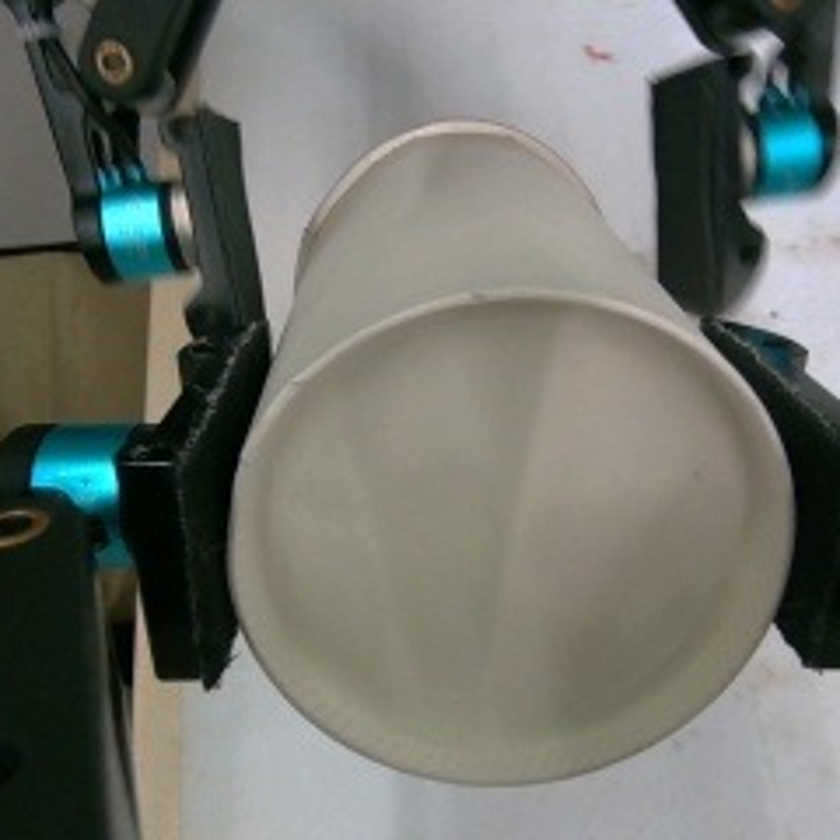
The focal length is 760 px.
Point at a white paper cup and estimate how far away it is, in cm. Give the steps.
Location: (512, 498)
Edges: (259, 658), (682, 312)
Span in the image = sqrt((682 - 259)^2 + (658 - 312)^2) = 546 px
Physical span ≈ 5.4 cm
Distance from the camera = focal length * physical span / span in the image = 760 * 5.4 / 546 = 7.5 cm
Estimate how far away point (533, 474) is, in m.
0.072
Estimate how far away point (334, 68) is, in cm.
27.8
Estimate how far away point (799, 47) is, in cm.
11.5
